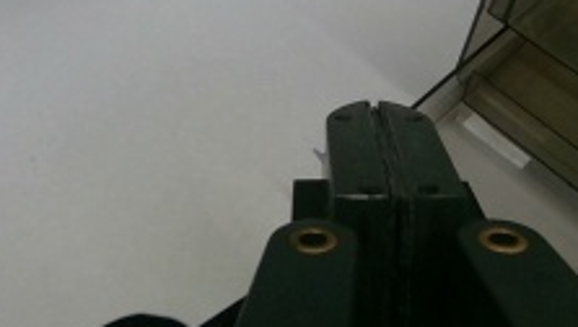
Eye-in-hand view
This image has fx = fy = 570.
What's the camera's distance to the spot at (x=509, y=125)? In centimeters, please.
About 20.2 cm
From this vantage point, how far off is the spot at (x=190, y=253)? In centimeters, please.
About 18.1 cm
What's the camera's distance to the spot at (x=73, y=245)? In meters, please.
About 0.184 m
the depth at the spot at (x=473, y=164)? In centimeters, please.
About 19.5 cm
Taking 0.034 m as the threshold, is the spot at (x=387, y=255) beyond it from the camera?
Yep
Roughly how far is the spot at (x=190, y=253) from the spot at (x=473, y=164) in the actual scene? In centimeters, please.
About 10.0 cm
